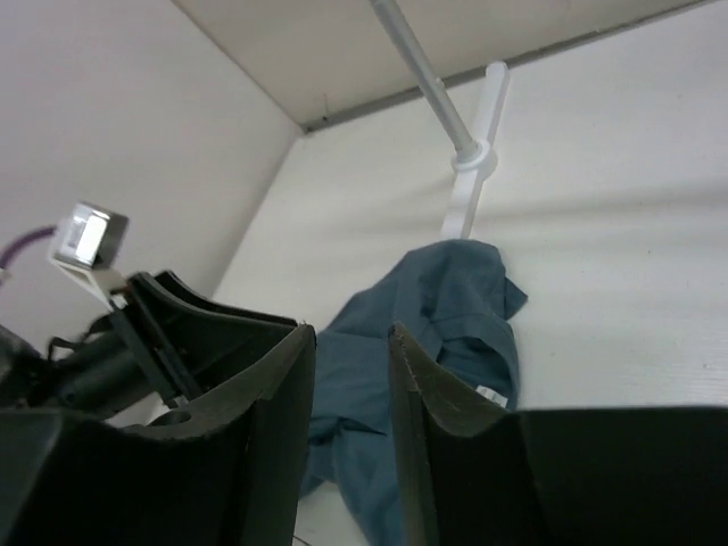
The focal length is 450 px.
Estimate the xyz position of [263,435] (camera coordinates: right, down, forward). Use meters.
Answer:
(-0.017, 0.027, 0.075)

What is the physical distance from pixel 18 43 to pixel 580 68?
32.55 inches

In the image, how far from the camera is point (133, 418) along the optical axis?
30.97 inches

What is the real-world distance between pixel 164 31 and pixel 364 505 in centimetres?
87.8

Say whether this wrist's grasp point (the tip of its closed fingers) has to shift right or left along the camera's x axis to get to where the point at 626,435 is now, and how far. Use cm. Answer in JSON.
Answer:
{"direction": "right", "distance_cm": 2.4}

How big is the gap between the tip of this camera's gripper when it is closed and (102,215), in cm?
23.3

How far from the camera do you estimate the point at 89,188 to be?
75.5cm

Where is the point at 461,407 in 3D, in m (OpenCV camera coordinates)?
(0.017, 0.023, 0.079)

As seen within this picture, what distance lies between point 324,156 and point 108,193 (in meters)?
0.399

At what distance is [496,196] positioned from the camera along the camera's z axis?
569 mm

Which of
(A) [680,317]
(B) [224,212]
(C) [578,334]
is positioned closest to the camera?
(A) [680,317]

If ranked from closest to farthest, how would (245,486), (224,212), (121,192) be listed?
(245,486) < (121,192) < (224,212)

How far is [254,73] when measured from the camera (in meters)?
0.955

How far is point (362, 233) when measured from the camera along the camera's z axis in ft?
2.273

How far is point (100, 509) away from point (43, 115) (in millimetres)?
872

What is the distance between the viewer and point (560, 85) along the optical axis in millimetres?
606

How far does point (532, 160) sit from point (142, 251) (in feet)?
2.232

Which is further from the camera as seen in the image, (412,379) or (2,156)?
(2,156)

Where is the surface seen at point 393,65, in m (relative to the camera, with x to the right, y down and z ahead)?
(0.049, -0.384, 0.814)

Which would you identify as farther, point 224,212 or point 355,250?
point 224,212

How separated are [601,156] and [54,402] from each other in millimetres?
559

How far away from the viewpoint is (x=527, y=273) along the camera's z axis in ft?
1.590

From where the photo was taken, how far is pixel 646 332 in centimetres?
38.2

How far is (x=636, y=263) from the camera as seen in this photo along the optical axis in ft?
1.373

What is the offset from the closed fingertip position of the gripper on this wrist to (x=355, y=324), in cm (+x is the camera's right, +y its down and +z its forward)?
(-0.7, 3.6, 36.7)

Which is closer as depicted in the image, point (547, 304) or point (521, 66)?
point (547, 304)

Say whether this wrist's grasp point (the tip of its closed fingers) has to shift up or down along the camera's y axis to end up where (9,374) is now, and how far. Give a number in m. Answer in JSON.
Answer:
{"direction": "down", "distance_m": 0.039}
